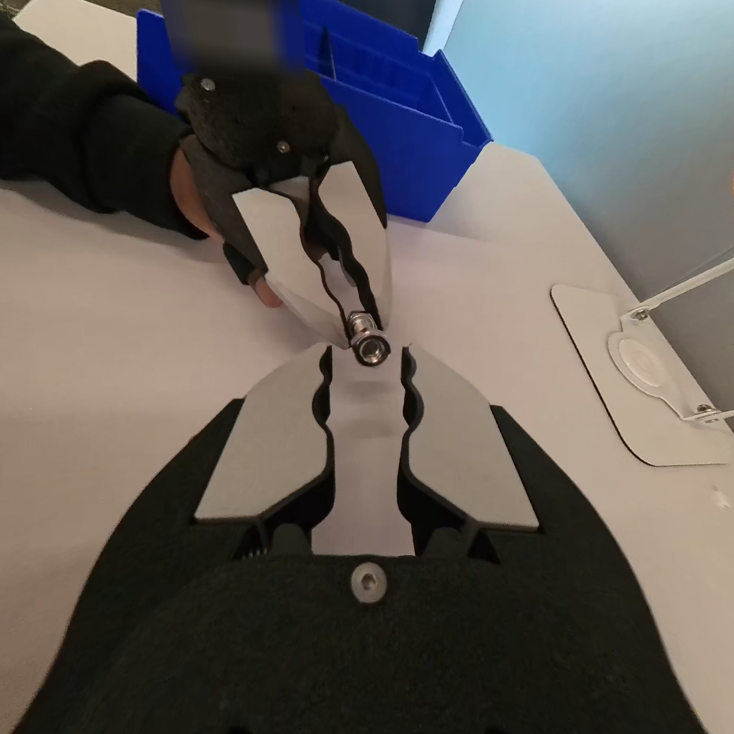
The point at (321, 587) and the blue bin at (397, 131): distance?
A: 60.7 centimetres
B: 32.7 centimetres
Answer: B
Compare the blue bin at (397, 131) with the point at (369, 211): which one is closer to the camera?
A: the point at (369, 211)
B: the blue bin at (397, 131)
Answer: A
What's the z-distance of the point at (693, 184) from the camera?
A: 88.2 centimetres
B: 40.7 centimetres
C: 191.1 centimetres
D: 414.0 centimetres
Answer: B
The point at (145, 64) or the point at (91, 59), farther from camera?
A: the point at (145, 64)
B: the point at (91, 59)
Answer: B
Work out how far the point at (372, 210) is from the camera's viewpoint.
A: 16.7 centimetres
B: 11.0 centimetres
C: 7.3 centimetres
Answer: A
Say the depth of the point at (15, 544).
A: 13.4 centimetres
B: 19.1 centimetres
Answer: A
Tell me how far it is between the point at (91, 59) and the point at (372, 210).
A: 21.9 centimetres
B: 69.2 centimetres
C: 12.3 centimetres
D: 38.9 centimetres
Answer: D
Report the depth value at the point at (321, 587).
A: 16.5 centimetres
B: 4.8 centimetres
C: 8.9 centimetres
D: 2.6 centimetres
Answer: B
